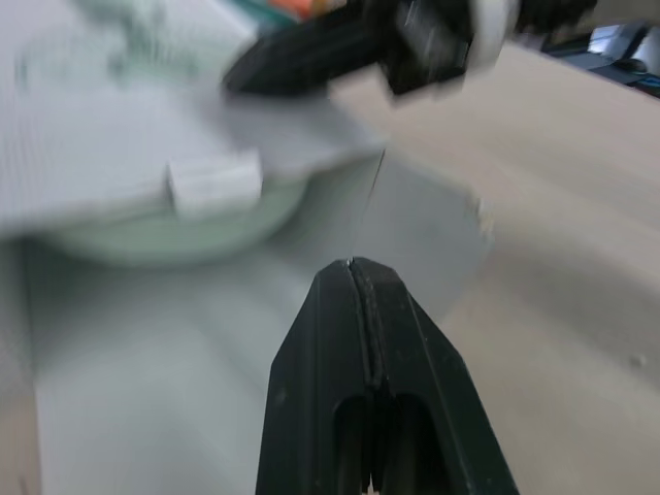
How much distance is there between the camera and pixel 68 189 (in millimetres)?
123

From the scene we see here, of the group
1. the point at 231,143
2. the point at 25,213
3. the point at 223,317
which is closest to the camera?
the point at 25,213

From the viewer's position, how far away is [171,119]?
0.162 meters

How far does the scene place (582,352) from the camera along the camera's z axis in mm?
215

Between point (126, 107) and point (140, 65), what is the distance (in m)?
0.042

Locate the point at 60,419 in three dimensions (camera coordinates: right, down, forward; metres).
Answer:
(-0.104, 0.067, 0.155)

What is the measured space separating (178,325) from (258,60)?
0.126 m

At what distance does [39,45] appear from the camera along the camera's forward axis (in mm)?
192

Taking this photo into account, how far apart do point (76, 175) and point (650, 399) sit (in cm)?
26.9

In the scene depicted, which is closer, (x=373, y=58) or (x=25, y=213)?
(x=25, y=213)

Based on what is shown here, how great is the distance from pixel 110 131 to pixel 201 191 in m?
0.048

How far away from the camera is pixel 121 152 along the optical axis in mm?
140

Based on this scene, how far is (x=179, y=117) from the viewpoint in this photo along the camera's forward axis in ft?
0.540

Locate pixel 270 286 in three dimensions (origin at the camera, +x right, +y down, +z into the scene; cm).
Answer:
(-3.1, 2.1, 21.5)

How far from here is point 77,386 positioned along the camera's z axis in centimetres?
16.4

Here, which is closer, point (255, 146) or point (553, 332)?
point (255, 146)

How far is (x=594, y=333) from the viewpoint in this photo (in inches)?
8.88

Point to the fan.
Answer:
(156, 232)
